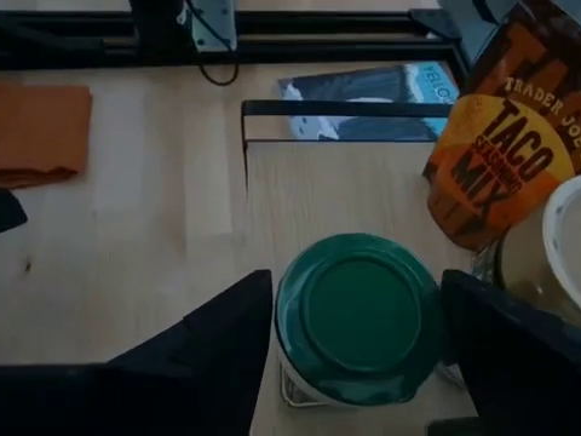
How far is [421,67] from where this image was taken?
0.514m

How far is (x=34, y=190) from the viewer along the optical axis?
0.397 meters

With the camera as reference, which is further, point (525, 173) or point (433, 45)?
point (433, 45)

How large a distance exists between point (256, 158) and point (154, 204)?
0.187 meters

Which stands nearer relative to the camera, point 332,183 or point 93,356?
point 332,183

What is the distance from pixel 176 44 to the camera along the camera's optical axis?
467 mm

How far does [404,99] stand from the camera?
0.483 meters

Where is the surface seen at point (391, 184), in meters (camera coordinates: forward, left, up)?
(0.246, -0.064, 0.021)

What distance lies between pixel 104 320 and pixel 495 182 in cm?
31.9

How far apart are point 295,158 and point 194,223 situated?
174 millimetres

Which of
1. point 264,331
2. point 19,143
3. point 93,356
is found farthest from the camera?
point 19,143

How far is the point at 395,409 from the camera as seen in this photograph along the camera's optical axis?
7.25 inches

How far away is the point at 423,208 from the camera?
23.8 centimetres

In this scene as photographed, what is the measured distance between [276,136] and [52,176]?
26.6 cm

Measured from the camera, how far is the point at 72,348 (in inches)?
13.01

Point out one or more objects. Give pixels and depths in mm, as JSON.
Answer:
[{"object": "green-lidded jar", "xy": [357, 317], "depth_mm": 96}]

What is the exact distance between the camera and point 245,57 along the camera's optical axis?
0.488 meters

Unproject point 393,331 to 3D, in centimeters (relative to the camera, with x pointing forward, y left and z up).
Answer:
(9.5, -2.6, -2.8)
